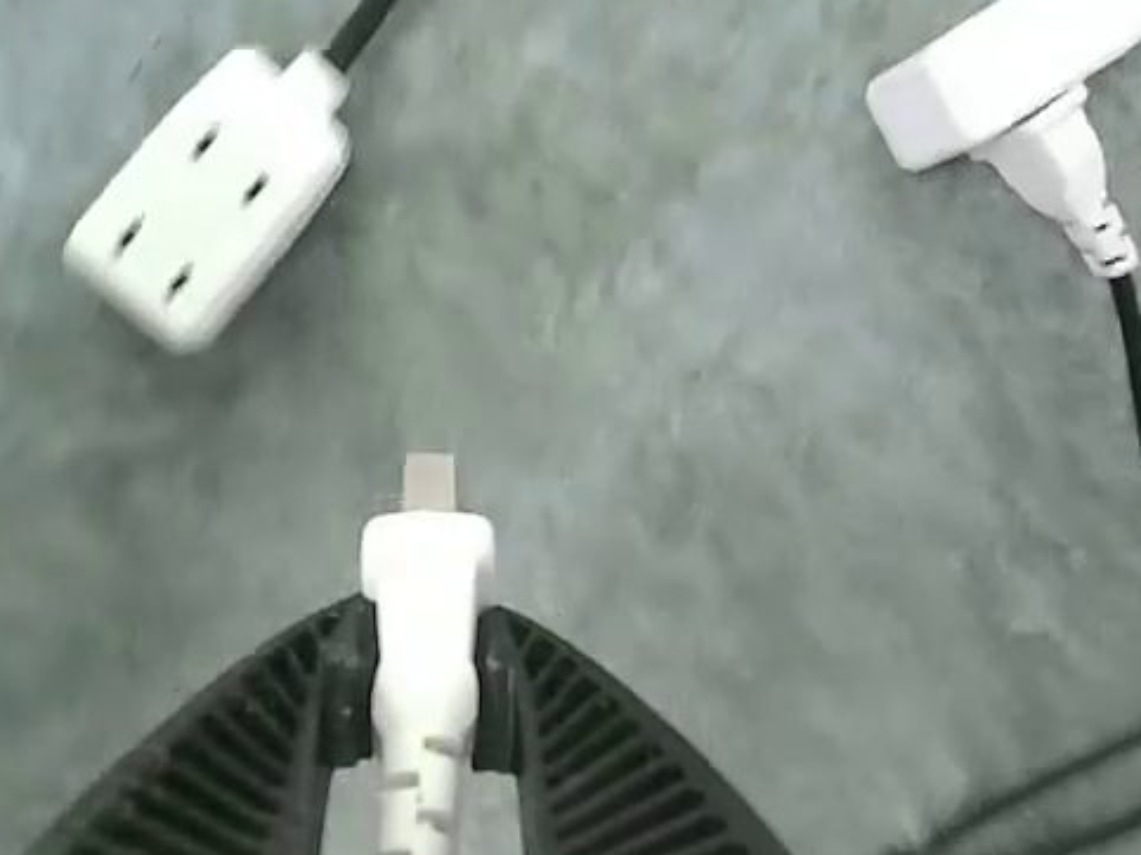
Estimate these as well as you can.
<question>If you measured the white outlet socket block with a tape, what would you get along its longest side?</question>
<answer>about 0.059 metres</answer>
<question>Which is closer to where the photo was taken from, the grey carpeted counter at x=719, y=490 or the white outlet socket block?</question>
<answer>the white outlet socket block</answer>
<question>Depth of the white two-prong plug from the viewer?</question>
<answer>about 0.128 metres</answer>
